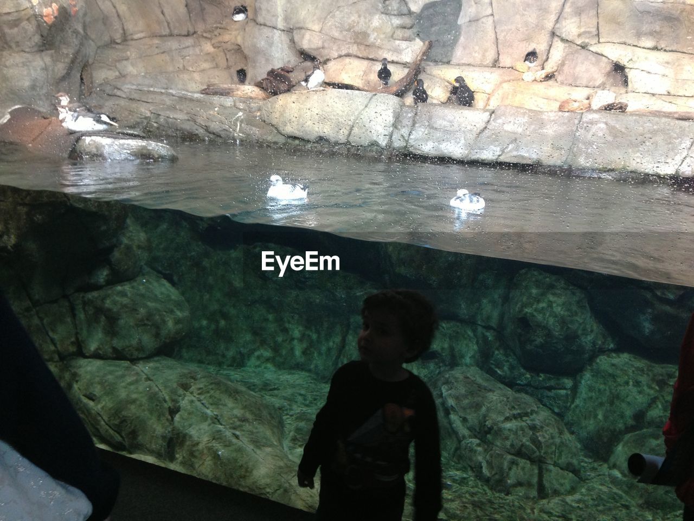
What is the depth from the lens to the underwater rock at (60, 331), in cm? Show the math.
Edge pixels: (50, 302), (69, 357)
Physical size across the view ≈ 34.8 cm
Apparent size = √((69 − 50)² + (357 − 302)²) = 58 px
Focal length ≈ 530 px
Depth = focal length × physical size / apparent size = 530 × 34.8 / 58 = 318.0 cm
